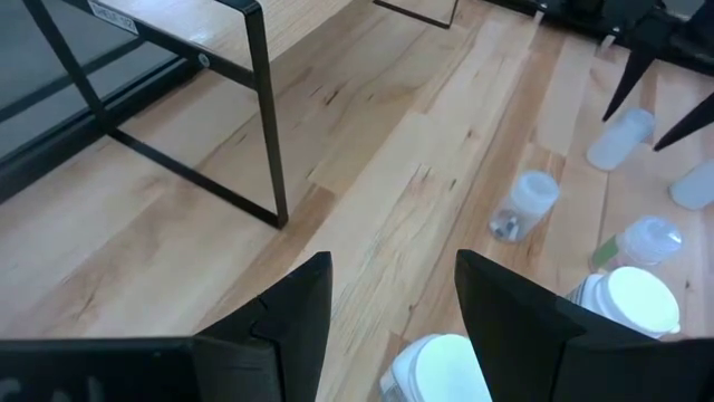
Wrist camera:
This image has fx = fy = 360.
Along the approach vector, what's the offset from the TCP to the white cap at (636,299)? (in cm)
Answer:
Approximately 7.7 cm.
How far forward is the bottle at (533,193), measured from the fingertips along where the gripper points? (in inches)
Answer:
Around 6.5 in forward.
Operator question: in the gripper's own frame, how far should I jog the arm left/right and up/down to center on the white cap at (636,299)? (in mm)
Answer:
The gripper should go 146 mm right and 65 mm down.
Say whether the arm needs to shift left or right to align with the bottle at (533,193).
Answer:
right
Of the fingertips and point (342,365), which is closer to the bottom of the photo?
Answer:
Point (342,365) is nearer the bottom of the photo than the fingertips.
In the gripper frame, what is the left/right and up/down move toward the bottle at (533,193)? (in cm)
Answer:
In the gripper frame, pointing the fingers straight at the bottle at (533,193) calls for a shift of 12.2 cm right and 3.0 cm down.
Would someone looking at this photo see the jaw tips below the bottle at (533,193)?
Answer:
Yes.
